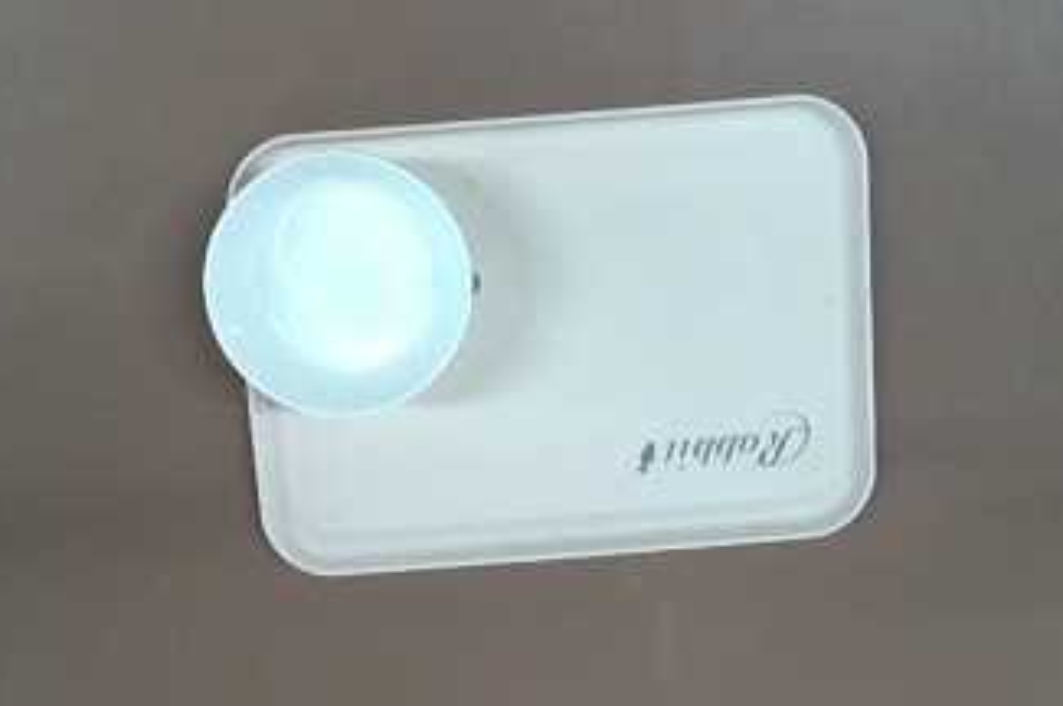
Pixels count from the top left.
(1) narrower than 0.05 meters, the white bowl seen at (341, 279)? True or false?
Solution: False.
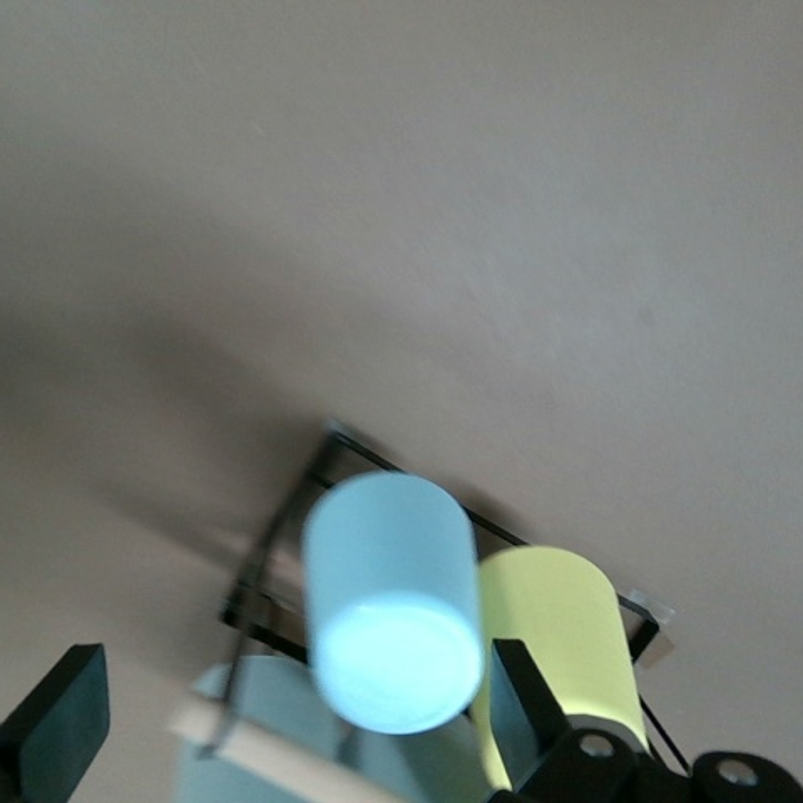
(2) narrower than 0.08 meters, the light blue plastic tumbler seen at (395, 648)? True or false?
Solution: True.
